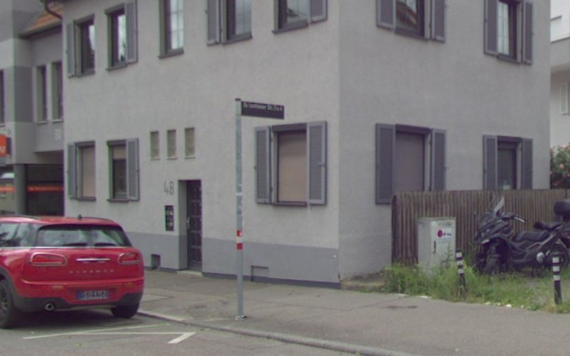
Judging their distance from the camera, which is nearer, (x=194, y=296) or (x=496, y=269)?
(x=496, y=269)

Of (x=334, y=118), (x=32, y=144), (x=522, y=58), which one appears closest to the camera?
(x=334, y=118)

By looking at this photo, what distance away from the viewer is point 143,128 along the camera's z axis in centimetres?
1702

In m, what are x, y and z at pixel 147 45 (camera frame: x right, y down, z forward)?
(-3.02, -2.90, 16.93)

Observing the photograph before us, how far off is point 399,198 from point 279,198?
223 cm

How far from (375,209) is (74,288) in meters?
5.15

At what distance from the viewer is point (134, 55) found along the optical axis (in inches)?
680

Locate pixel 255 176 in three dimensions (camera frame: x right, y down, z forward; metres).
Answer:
(-0.51, -0.01, 13.75)

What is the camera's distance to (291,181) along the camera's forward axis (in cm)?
1314

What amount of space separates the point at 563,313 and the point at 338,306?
10.5 ft

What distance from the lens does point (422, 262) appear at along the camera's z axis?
1125cm

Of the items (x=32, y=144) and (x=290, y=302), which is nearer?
(x=290, y=302)

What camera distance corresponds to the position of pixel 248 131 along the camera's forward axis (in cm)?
1396

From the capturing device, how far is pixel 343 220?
39.6 ft

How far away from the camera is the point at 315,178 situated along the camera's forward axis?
12.4 m

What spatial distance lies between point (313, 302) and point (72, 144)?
436 inches

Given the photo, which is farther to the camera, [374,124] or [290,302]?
[374,124]

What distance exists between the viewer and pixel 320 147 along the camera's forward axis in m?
12.3

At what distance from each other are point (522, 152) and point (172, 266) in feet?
27.0

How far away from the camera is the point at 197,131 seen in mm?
15356

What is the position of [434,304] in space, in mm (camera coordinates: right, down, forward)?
(2100, 1733, 9731)

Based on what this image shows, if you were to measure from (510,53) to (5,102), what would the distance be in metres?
15.8

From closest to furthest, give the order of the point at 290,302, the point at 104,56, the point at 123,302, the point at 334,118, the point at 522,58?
1. the point at 123,302
2. the point at 290,302
3. the point at 334,118
4. the point at 522,58
5. the point at 104,56
